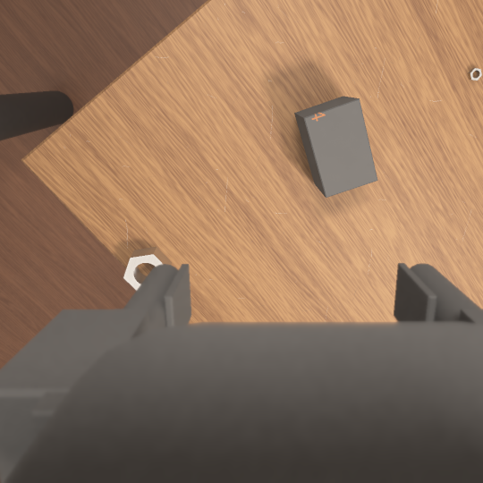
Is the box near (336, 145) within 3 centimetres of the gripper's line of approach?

no

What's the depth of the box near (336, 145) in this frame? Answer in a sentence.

From the viewpoint of this photo, the box near (336, 145) is 34.8 centimetres away.

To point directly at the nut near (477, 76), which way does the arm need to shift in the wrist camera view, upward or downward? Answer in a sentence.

As shown by the wrist cam, the gripper reaches the nut near (477, 76) in aim by moving up.

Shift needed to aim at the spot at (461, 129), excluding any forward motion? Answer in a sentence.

To center the spot at (461, 129) on the tool axis, the gripper moves 17.5 centimetres to the right and 4.7 centimetres up.

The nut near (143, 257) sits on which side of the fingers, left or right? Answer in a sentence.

With respect to the fingers, the nut near (143, 257) is located on the left.

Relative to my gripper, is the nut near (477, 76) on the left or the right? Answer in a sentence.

To reach the nut near (477, 76), the hand has to go right.

